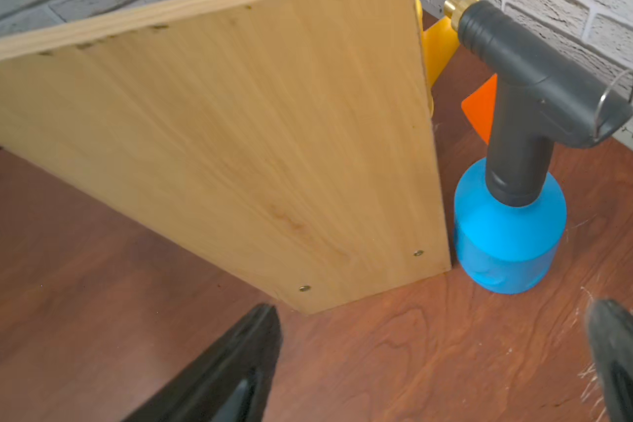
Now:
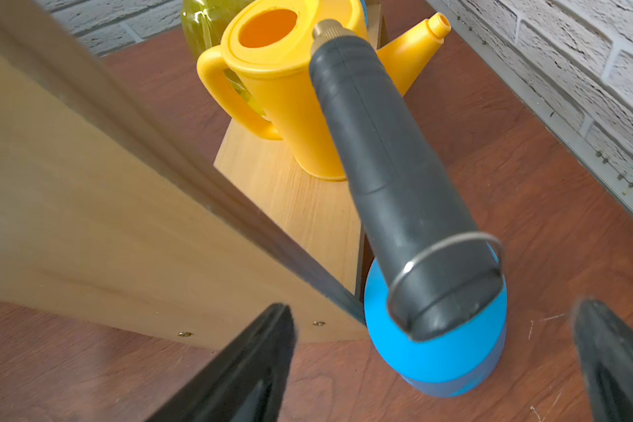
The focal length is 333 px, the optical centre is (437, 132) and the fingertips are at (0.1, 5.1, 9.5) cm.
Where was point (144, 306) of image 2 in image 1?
[302, 248]
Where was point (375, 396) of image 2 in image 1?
[460, 311]
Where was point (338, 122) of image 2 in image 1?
[500, 54]
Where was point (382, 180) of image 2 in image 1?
[544, 75]
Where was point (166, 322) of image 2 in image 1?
[298, 270]
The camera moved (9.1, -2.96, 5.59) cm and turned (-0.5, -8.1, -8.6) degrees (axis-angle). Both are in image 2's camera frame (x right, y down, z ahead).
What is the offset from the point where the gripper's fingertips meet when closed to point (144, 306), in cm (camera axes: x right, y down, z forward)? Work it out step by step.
Match in image 1: (302, 248)
Lens distortion: small
With the camera's turn undone = (302, 248) rotated by (0.5, 8.1, 8.6) degrees = (340, 222)
Shift in x = 340 - 144 = 196 px
Pixels from centre = 340 - 437 = -97 px
Depth = (focal length × move right - pixels from centre × move ahead) / shift = (333 × 9.1 - (-97) × 5.59) / 196 = (3030.3 - (-542.23)) / 196 = 3572.53 / 196 = 18.2 cm
Right of the camera ≈ -16.0 cm
Down from the camera ≈ 8.9 cm
From the fingertips = (right, down, depth) - fingertips = (-16.0, 8.9, 18.2) - (0.1, 5.1, 9.5) = (-16.1, 3.8, 8.7) cm
Between the fingers? no
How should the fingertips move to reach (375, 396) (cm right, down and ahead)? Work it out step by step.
Match in image 1: (460, 311)
Lens distortion: small
With the camera's turn undone = (460, 311) rotated by (0.5, 8.1, 8.6) degrees = (480, 315)
Shift in x = 480 - 375 = 105 px
Pixels from centre = 480 - 437 = 43 px
Depth = (focal length × move right - pixels from centre × move ahead) / shift = (333 × 9.1 - 43 × 5.59) / 105 = (3030.3 - 240.37) / 105 = 2789.93 / 105 = 26.6 cm
Right of the camera ≈ -4.9 cm
Down from the camera ≈ 19.7 cm
From the fingertips = (right, down, depth) - fingertips = (-4.9, 19.7, 26.6) - (0.1, 5.1, 9.5) = (-5.0, 14.6, 17.1) cm
Between the fingers? no
